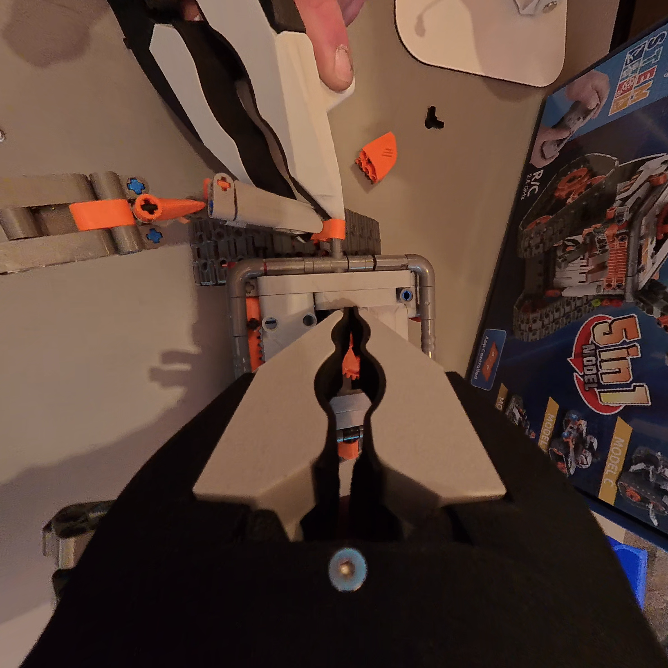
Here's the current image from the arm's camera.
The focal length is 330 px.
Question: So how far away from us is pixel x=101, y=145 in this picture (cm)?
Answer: Roughly 22.3 centimetres.

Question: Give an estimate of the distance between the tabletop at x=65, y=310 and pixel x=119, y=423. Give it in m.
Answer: Looks like 0.082 metres.

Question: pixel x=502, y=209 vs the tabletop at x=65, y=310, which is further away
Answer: Pixel x=502, y=209 is farther.

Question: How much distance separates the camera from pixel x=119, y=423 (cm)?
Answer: Roughly 23.6 centimetres from the viewpoint.

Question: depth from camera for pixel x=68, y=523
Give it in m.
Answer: It's roughly 0.099 metres from the lens.

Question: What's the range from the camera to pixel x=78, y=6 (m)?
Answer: Maybe 0.215 metres.

